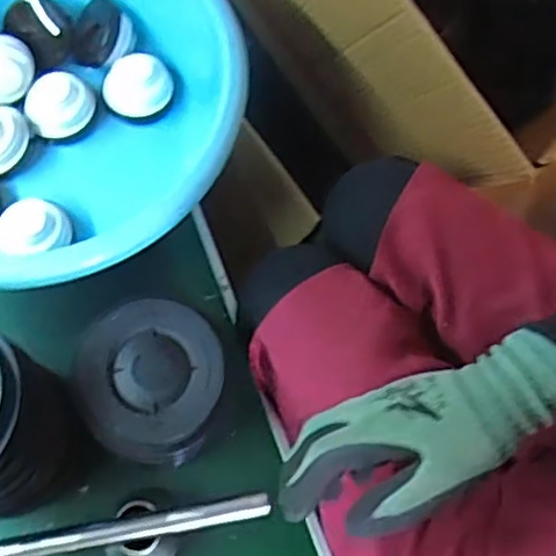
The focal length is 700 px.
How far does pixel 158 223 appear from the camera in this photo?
56.5 cm

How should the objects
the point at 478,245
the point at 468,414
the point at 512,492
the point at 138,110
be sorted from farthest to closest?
the point at 138,110 > the point at 478,245 > the point at 512,492 > the point at 468,414

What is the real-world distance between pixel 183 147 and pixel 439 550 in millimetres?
431

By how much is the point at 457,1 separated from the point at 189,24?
0.409m

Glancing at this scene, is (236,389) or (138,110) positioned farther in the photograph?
(138,110)

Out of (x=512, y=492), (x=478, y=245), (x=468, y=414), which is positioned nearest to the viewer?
(x=468, y=414)

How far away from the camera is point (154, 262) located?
2.123 ft

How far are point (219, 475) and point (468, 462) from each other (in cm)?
25.3

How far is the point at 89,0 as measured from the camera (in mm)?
677

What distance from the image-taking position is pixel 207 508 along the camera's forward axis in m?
0.540

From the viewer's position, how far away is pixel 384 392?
17.78 inches

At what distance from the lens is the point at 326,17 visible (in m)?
0.698

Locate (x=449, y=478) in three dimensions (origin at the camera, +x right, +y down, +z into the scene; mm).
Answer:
(95, 112, 425)

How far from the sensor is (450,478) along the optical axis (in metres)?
0.424

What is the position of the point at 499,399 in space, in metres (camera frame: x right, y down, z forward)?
(0.125, 0.068, 0.426)

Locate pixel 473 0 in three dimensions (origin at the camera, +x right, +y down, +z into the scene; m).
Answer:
(0.253, -0.362, 0.910)

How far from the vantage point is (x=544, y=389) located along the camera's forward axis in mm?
424

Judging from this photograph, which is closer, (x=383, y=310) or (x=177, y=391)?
(x=177, y=391)

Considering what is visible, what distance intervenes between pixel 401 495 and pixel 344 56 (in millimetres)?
463

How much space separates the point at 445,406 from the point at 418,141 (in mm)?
370

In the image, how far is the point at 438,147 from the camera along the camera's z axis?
0.712m

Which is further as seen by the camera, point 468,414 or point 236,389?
point 236,389

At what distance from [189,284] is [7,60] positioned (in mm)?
277
